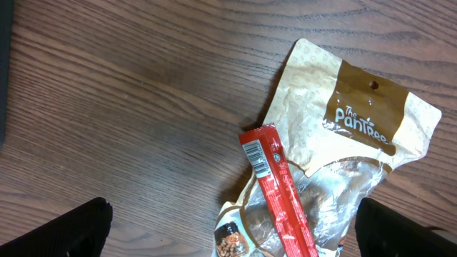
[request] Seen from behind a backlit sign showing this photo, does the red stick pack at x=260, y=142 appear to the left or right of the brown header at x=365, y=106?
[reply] right
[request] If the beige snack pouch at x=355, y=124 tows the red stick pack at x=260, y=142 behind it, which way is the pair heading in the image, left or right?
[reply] right
